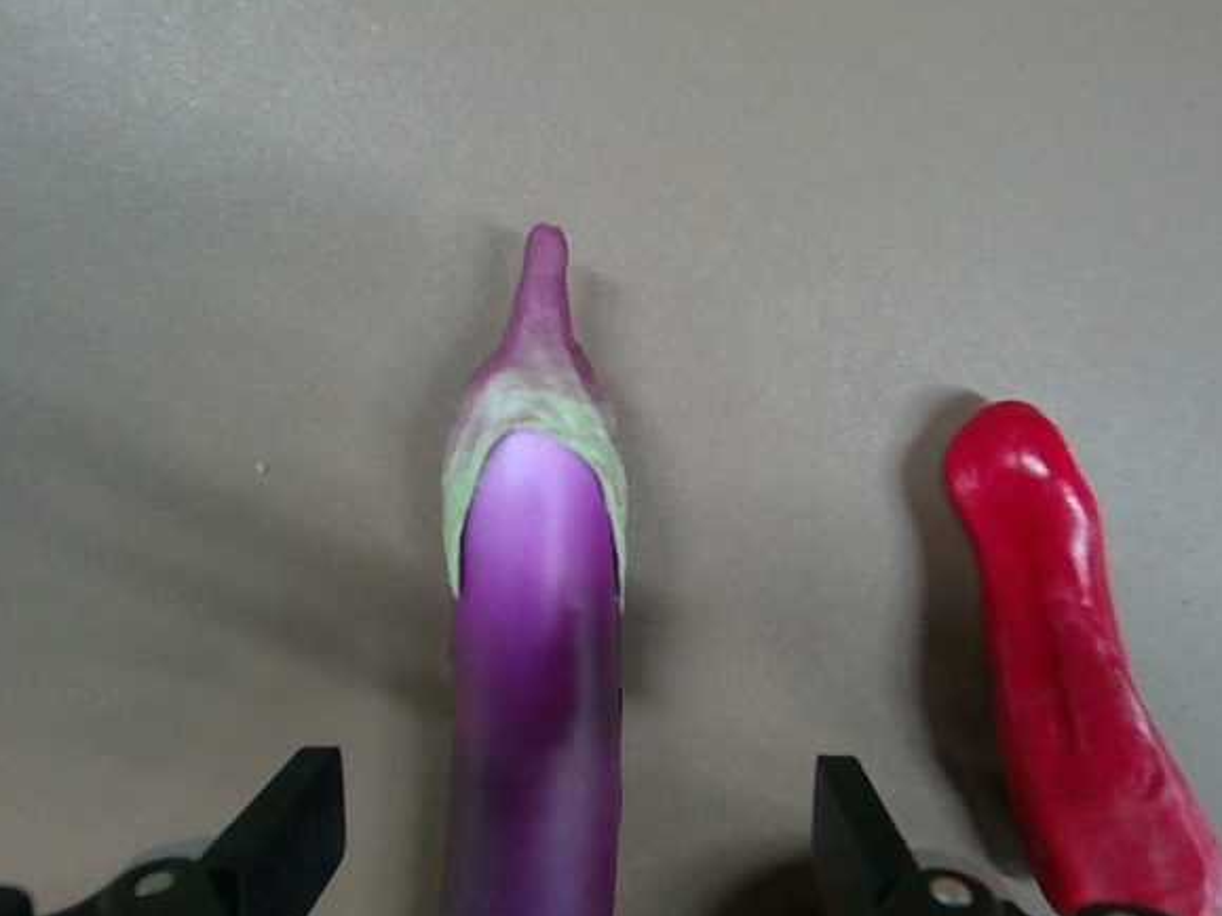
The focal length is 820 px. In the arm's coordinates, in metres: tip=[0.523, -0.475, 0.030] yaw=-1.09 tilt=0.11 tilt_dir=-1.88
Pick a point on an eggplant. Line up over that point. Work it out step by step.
Eggplant: at (535, 674)
Where the gripper would land: (580, 803)
Error right in the image ≈ -0.008 m
Error up in the image ≈ 0.030 m
Image right, in the arm's axes = (cos(yaw), sin(yaw)) = (cos(-1.09), sin(-1.09)) = (0.462, -0.887)
Image up, in the arm's axes = (-sin(yaw), cos(yaw)) = (0.887, 0.462)
Move = error right * image right + error up * image up = -0.008 * (0.462, -0.887) + 0.030 * (0.887, 0.462) = (0.023, 0.021) m
New position = tip + move = (0.523, -0.475) + (0.023, 0.021) = (0.546, -0.454) m
Length of the move = sqrt(0.023^2 + 0.021^2) = 0.031 m
Lined up to begin with (within 0.02 m)? 0.031 >= 0.02, so no
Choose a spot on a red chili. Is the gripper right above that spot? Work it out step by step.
Red chili: at (1068, 653)
Where the gripper would land: (580, 803)
Error right in the image ≈ 0.103 m
Error up in the image ≈ 0.025 m
Image right, in the arm's axes = (cos(yaw), sin(yaw)) = (cos(-1.09), sin(-1.09)) = (0.462, -0.887)
Image up, in the arm's axes = (-sin(yaw), cos(yaw)) = (0.887, 0.462)
Move = error right * image right + error up * image up = 0.103 * (0.462, -0.887) + 0.025 * (0.887, 0.462) = (0.070, -0.080) m
New position = tip + move = (0.523, -0.475) + (0.070, -0.080) = (0.593, -0.555) m
Length of the move = sqrt(0.070^2 + (-0.080)^2) = 0.106 m
Lined up (within 0.02 m)? 0.106 >= 0.02, so no
